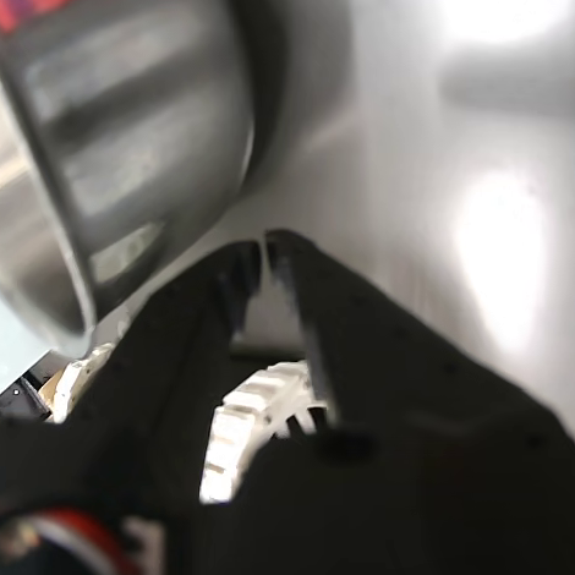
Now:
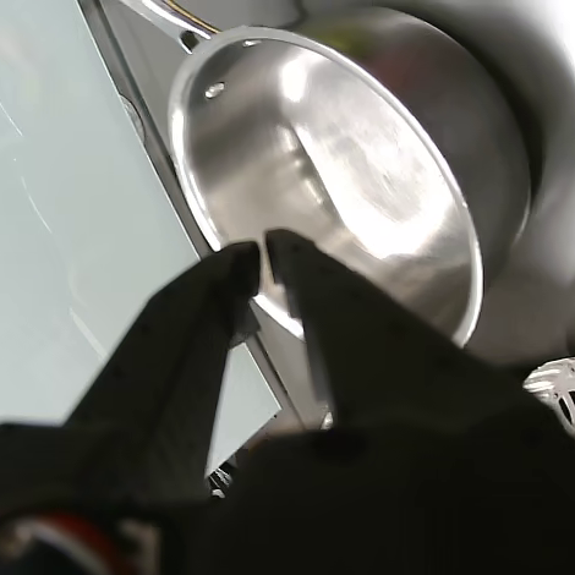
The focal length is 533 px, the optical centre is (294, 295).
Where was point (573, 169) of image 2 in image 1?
[330, 96]
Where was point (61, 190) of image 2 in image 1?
out of view
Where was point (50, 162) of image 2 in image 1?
out of view
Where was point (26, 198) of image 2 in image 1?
out of view
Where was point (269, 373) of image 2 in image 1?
hidden
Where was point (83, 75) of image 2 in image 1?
out of view
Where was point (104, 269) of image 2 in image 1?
out of view
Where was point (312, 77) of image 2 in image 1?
out of view
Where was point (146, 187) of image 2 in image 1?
out of view
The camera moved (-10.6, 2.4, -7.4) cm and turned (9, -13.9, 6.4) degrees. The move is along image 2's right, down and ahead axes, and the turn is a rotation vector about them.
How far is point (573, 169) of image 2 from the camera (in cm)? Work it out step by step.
In image 1: (330, 96)
Lens distortion: too large to triangulate
Estimated depth ≈ 25.5 cm
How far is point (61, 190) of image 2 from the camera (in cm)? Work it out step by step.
In image 1: out of view, so can't triangulate
Estimated depth ≈ 51.5 cm
